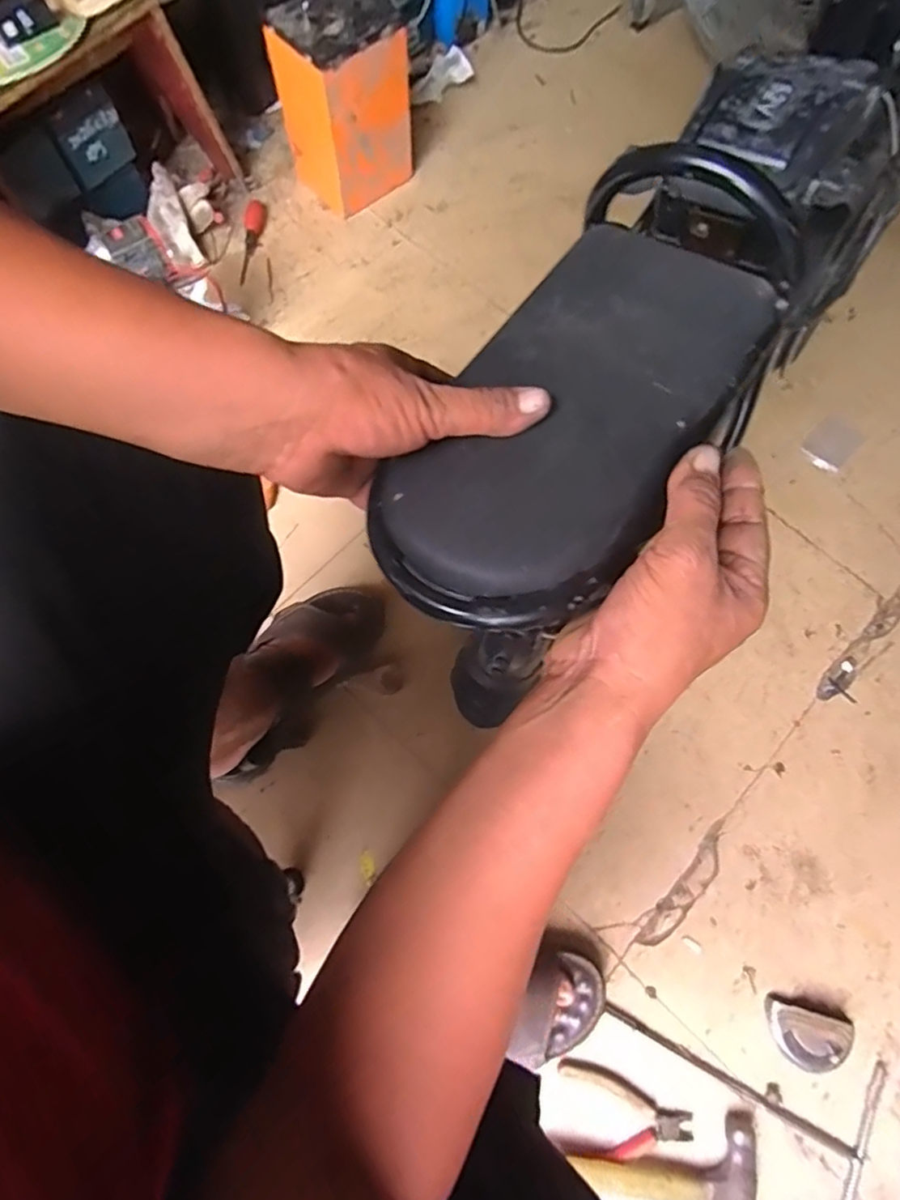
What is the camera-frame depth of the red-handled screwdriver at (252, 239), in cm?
102.0
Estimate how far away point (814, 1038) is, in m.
0.671
